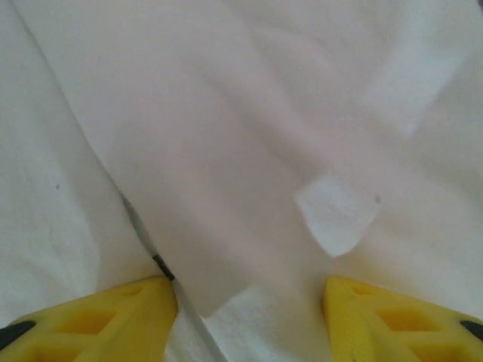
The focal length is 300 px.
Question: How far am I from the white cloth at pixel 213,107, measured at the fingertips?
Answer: About 0.058 m from the white cloth at pixel 213,107.

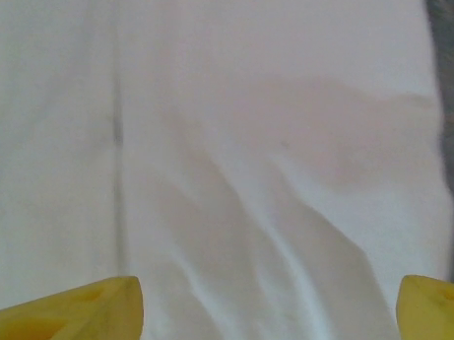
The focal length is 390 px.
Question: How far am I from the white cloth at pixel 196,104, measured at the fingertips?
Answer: About 0.081 m from the white cloth at pixel 196,104.

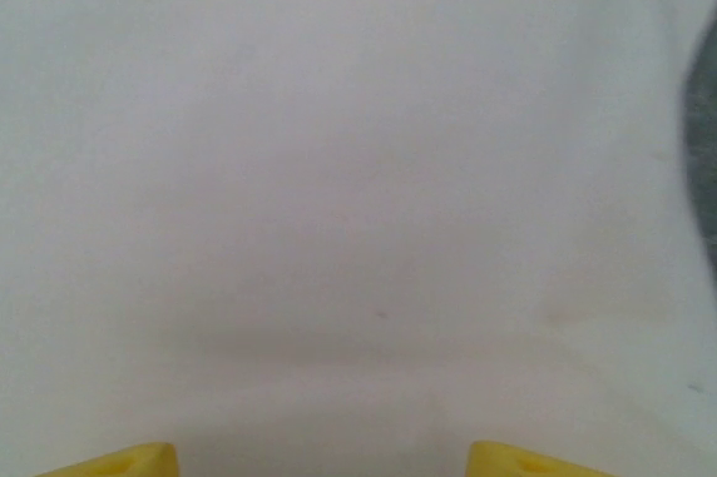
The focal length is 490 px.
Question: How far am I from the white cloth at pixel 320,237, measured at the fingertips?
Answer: About 0.059 m from the white cloth at pixel 320,237.

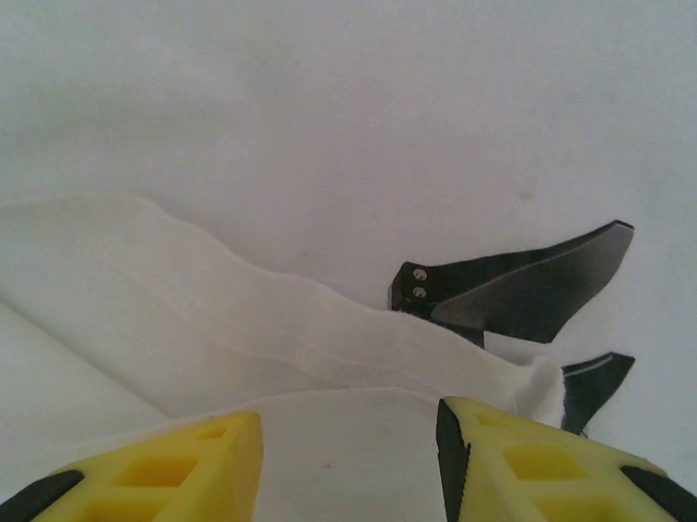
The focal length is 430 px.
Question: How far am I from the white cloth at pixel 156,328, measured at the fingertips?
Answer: About 0.051 m from the white cloth at pixel 156,328.

